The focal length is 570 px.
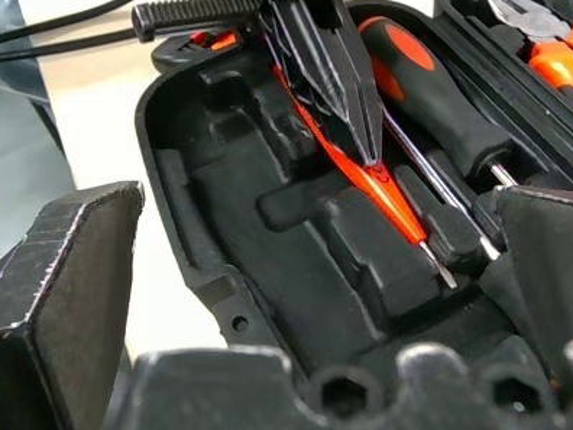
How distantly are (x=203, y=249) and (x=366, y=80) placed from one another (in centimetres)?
8.6

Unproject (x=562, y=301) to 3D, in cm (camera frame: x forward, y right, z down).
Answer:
(8.4, 4.0, 1.3)

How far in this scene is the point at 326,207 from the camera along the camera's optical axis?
20.9 centimetres

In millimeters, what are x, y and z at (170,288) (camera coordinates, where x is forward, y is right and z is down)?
(214, -43, 27)

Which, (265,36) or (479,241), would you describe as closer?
(479,241)

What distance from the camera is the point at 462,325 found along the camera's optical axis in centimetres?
19.2

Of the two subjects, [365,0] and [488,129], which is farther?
[365,0]

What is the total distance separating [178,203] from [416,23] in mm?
136

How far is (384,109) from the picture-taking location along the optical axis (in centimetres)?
23.6

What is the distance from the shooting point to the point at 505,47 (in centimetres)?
23.7

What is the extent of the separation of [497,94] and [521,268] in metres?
0.149

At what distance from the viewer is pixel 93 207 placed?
0.262 ft

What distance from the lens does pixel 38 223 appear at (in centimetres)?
7.3

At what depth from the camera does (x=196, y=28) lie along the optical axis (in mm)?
218

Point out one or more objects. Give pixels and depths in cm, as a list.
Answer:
- small orange tester pen (381, 188): 21.1 cm

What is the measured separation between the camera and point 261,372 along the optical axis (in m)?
0.050

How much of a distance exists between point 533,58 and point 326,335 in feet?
0.475
